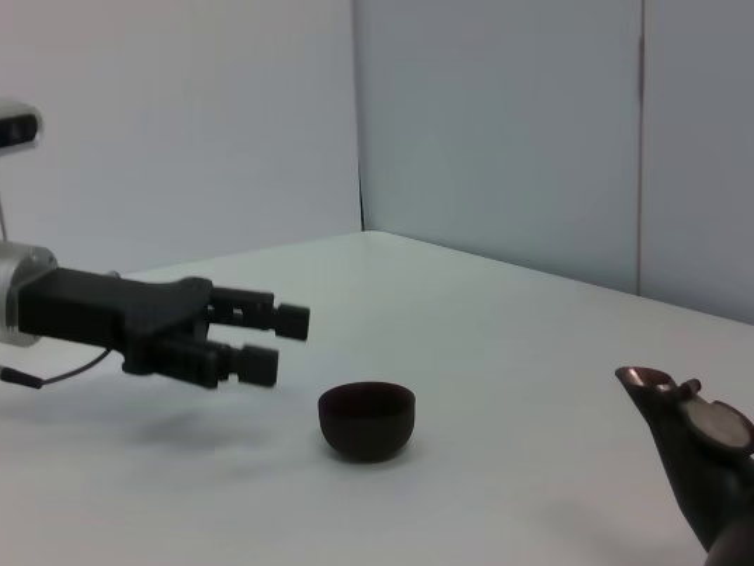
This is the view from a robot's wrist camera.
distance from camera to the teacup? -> 42.2 cm
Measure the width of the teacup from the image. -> 4.8 cm
